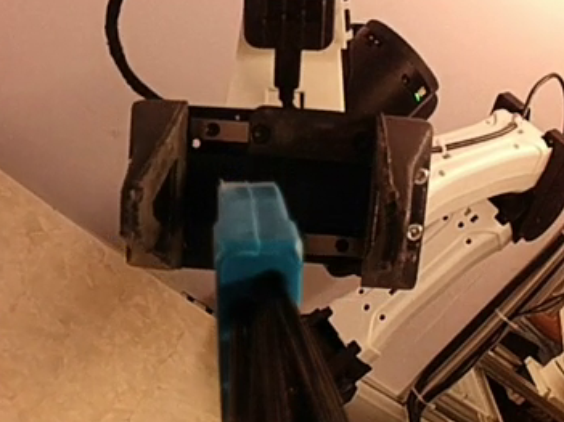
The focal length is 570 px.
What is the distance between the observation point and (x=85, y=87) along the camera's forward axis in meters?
0.694

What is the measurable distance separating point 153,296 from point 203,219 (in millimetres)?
489

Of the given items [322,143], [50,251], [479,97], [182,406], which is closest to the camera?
[322,143]

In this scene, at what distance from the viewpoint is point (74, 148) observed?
0.724 m

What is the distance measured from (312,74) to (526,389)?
4.097ft

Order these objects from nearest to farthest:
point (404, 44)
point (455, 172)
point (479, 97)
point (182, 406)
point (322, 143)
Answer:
point (322, 143), point (404, 44), point (455, 172), point (182, 406), point (479, 97)

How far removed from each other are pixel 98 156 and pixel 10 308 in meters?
0.285

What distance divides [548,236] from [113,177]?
0.602m

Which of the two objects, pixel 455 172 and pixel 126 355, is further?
pixel 126 355

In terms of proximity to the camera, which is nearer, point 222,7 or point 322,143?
point 322,143

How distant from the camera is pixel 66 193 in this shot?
74.8 cm

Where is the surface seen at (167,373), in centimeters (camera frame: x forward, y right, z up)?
(57.3, -11.9, -17.1)

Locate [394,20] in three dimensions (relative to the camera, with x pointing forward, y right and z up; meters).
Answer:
(0.649, 0.137, 0.229)

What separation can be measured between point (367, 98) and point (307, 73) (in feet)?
0.264

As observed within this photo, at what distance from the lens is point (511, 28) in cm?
64.0

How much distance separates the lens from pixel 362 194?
0.688 ft

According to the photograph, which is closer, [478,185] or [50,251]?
[478,185]

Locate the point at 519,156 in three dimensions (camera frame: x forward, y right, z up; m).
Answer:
(0.433, 0.193, 0.044)

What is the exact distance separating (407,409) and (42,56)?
2.386ft

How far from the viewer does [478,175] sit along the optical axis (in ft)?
1.356

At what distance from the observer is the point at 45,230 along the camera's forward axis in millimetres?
631

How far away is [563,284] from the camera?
73.8 cm

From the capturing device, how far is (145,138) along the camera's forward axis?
7.18 inches
